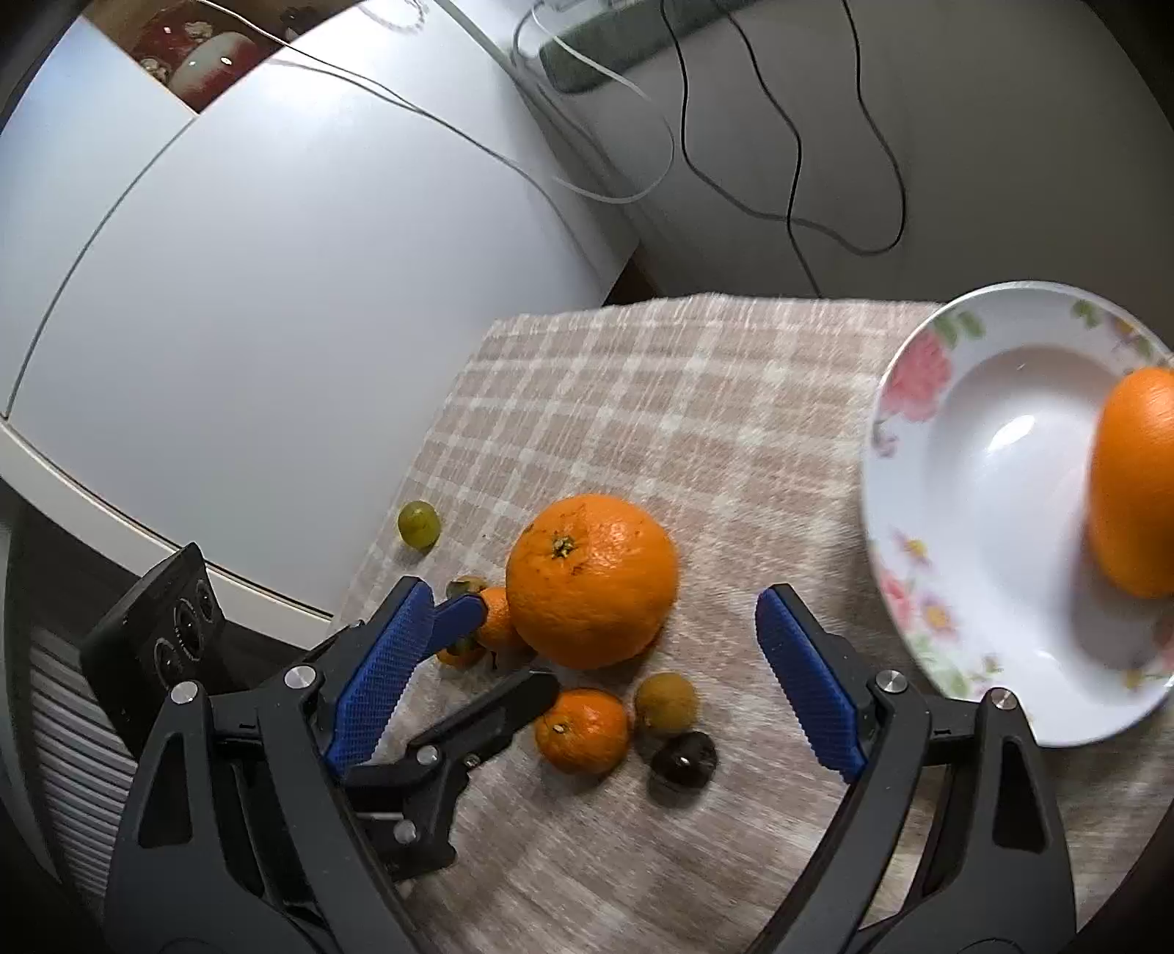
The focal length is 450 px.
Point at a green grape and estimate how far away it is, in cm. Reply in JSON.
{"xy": [417, 521], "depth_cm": 30.9}
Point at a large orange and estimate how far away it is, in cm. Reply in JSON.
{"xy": [593, 568], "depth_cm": 16.3}
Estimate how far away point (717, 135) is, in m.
0.370
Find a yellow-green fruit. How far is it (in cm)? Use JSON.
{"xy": [666, 697], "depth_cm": 15.2}
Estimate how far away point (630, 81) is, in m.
0.357
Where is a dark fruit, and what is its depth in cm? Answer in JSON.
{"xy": [687, 759], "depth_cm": 13.6}
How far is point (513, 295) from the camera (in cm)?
48.4
